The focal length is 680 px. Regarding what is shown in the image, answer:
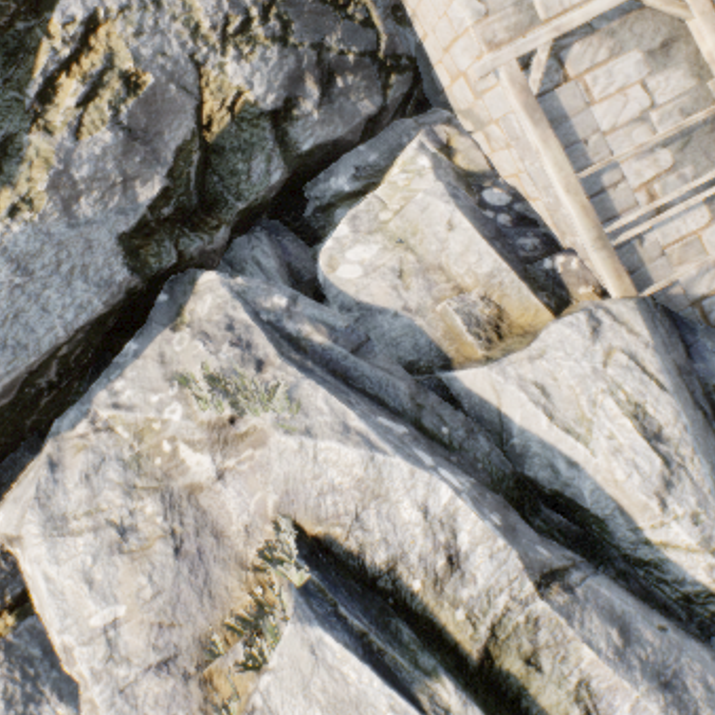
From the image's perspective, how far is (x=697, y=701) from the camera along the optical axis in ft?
20.7

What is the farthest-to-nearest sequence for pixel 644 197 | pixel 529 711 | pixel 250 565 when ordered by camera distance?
pixel 644 197, pixel 250 565, pixel 529 711

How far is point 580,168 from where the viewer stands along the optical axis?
8.05m

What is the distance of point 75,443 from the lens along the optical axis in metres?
7.55

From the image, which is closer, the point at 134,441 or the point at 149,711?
the point at 149,711

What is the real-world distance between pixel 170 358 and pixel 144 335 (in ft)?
2.03

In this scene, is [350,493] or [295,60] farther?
[295,60]

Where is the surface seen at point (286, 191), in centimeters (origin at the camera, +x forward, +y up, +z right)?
(963, 247, -107)

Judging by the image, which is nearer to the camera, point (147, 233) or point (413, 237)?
point (147, 233)

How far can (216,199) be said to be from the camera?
8.73 m

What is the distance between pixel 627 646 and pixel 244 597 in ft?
11.1

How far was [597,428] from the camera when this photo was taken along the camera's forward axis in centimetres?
721

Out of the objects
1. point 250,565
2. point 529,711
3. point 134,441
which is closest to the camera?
point 529,711

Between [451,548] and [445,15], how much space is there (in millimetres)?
6130

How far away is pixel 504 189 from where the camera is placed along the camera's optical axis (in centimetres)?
935

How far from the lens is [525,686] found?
21.0 ft

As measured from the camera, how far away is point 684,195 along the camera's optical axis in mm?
8268

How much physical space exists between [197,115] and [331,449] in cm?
450

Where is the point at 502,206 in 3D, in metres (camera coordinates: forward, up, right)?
(9.21, 2.10, 1.91)

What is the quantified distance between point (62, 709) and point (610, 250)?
7.69m

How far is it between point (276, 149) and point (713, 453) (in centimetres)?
600

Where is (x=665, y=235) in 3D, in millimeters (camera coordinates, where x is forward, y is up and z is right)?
(8331, 1507, 3572)

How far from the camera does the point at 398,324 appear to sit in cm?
834
